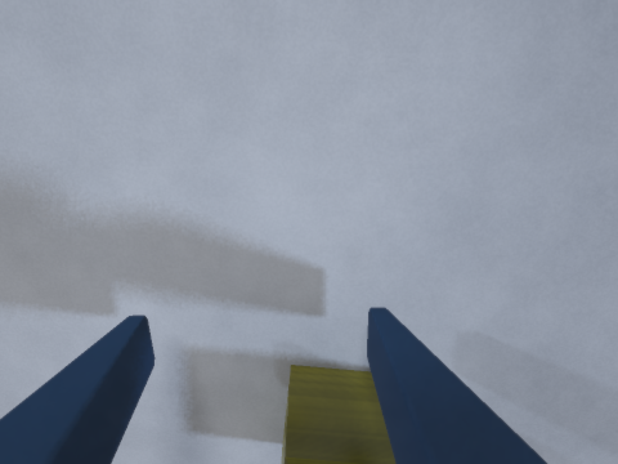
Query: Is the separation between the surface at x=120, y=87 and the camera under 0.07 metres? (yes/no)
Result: No.
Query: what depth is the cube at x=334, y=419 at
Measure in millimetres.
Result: 118
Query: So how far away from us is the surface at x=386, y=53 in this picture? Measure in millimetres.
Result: 104
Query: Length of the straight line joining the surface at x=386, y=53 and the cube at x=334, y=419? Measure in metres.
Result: 0.103
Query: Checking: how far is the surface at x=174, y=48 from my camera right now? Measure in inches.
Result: 4.1
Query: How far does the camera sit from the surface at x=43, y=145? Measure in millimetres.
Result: 113
